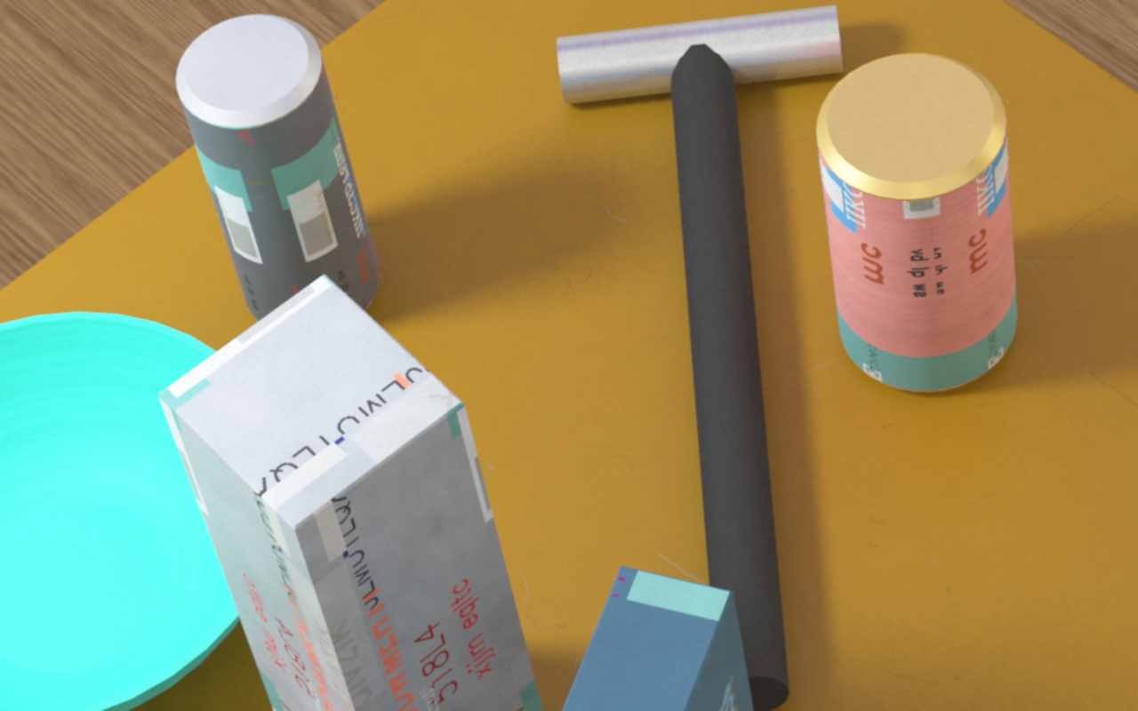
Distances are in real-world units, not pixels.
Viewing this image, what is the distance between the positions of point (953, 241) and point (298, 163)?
0.238 metres

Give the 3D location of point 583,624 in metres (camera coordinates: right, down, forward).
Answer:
(0.005, 0.096, 1.365)

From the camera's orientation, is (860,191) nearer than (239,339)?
No

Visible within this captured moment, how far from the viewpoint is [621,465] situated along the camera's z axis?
1404mm

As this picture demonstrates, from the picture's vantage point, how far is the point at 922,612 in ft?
4.429

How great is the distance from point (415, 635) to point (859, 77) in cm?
26.9

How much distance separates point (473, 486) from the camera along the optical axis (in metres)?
1.190

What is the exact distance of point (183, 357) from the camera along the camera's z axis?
140.3cm

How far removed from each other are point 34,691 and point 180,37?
1.519 meters

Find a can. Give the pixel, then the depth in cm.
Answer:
[919, 220], 132.0 cm

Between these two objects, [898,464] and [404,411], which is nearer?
[404,411]

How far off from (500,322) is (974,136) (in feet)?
0.729

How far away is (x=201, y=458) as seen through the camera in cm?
118.0

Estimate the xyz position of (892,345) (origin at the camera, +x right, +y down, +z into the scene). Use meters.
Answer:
(0.117, -0.004, 1.382)

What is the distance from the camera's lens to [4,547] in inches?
55.61

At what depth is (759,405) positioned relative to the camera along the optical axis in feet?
4.557

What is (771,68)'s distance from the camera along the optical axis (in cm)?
148.8

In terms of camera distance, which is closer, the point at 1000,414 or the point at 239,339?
the point at 239,339
